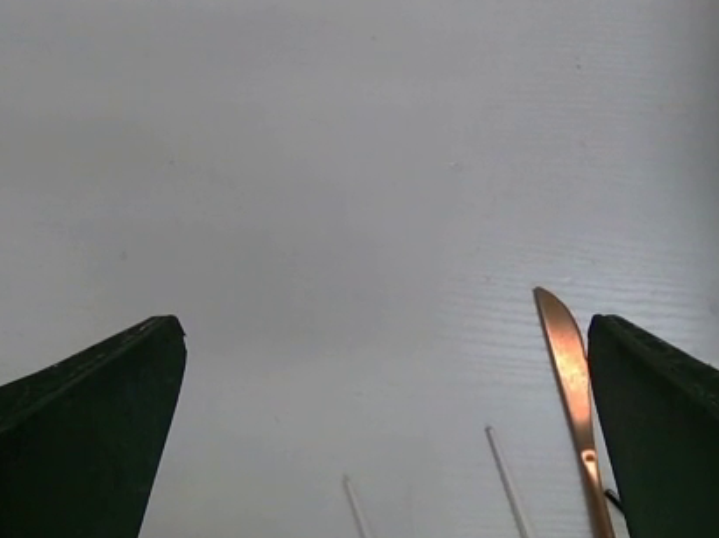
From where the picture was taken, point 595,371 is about 138mm away.
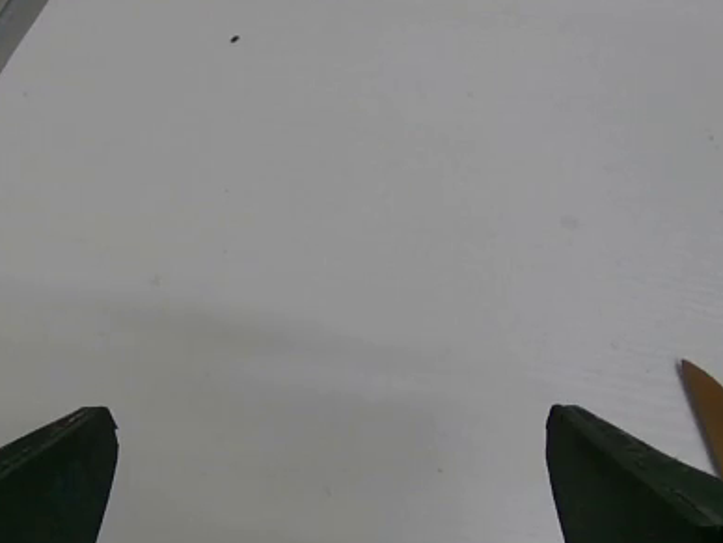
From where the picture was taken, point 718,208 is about 284mm away.
